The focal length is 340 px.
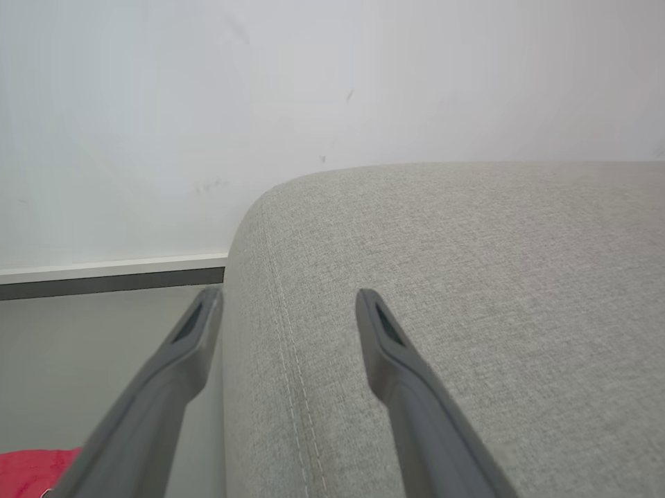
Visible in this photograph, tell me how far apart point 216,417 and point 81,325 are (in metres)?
0.309

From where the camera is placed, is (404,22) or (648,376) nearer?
(648,376)

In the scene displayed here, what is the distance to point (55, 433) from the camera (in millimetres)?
390

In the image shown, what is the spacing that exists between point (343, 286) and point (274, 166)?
1.340 ft

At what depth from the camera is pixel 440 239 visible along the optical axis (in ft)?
0.744

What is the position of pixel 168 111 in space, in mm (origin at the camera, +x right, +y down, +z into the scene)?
(-233, -197, 468)

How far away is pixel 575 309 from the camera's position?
0.176m

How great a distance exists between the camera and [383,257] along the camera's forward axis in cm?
21.7

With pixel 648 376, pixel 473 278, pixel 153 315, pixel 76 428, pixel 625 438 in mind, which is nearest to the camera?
pixel 625 438

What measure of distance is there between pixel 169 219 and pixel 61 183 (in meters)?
0.166

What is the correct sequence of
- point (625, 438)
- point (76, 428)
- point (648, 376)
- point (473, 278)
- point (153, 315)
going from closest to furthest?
point (625, 438) < point (648, 376) < point (473, 278) < point (76, 428) < point (153, 315)

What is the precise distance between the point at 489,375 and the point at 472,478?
0.340 feet

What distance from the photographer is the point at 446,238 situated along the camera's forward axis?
22.8cm

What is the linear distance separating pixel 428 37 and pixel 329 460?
0.561 meters

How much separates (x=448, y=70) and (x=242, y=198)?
38.0 cm

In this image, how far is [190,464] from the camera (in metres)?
0.397

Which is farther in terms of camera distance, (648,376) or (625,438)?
(648,376)

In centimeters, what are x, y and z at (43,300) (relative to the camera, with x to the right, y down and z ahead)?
(-54.6, 9.6, 56.3)

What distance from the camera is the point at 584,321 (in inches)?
6.72

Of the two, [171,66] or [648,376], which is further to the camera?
[171,66]

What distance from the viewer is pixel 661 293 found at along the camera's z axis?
0.187 metres

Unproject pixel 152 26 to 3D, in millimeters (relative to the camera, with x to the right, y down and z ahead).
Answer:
(-224, -278, 409)

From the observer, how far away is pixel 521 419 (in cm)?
13.2
